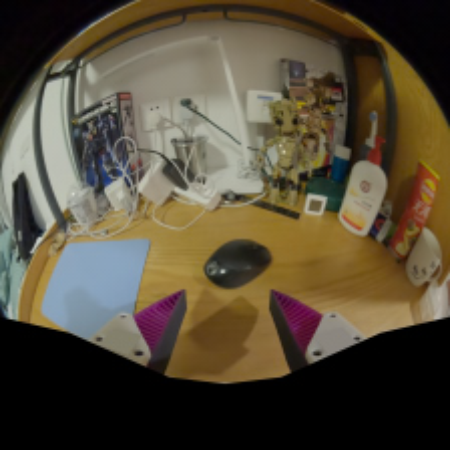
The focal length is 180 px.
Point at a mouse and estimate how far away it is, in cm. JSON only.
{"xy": [236, 264], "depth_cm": 22.4}
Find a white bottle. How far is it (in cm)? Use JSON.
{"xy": [368, 183], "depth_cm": 22.6}
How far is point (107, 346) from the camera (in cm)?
5.8
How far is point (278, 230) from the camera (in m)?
0.318
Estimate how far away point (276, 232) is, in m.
0.314
